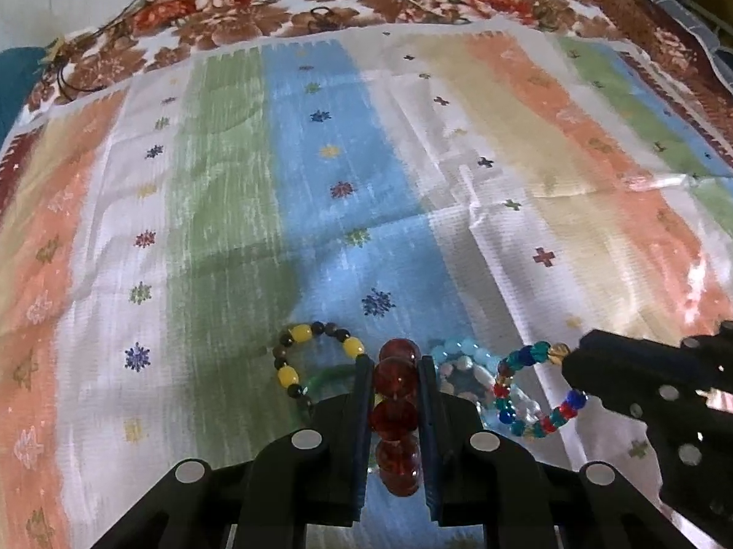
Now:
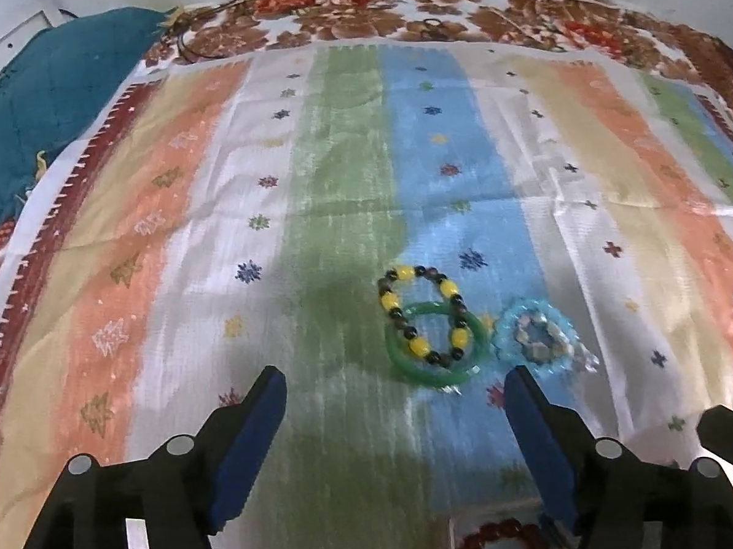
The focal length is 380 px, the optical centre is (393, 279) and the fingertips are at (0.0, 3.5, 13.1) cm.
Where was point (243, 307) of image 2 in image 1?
[138, 404]
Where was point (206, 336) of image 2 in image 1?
[110, 441]
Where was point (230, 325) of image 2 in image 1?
[130, 427]
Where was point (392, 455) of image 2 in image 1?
[324, 547]
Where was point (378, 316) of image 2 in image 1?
[280, 395]
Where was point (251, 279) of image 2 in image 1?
[141, 365]
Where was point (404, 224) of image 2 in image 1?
[294, 270]
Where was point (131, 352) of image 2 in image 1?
[49, 464]
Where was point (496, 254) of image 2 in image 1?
[405, 290]
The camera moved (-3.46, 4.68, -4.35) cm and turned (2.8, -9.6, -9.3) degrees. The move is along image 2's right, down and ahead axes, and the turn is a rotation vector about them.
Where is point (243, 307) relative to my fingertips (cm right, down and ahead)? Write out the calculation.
In image 1: (138, 404)
Lens distortion: too large to triangulate
Depth by eye ≈ 26.9 cm
Right of the camera ≈ -11.3 cm
Down from the camera ≈ 2.1 cm
From the fingertips = (right, down, depth) - fingertips = (-11.3, 2.1, 26.9) - (0.0, 3.5, 13.1) = (-11.3, -1.4, 13.8) cm
Would the fingertips close on that exact spot? no
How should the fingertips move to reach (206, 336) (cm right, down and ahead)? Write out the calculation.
In image 1: (110, 441)
Lens distortion: too large to triangulate
Depth by eye ≈ 25.4 cm
Right of the camera ≈ -13.8 cm
Down from the camera ≈ 4.2 cm
From the fingertips = (right, down, depth) - fingertips = (-13.8, 4.2, 25.4) - (0.0, 3.5, 13.1) = (-13.8, 0.7, 12.3) cm
Would the fingertips close on that exact spot? no
